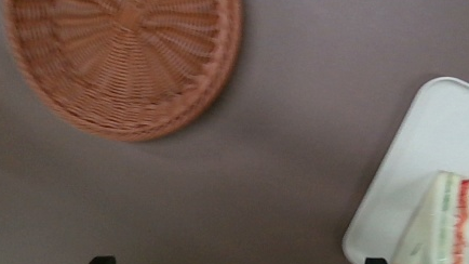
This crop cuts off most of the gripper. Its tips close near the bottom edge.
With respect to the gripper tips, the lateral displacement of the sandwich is 201 millimetres right.
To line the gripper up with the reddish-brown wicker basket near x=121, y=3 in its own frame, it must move 146 millimetres up.
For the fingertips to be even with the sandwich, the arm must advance 285 millimetres.
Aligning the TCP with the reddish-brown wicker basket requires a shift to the left.
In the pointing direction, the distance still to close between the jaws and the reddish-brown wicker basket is 384 millimetres.
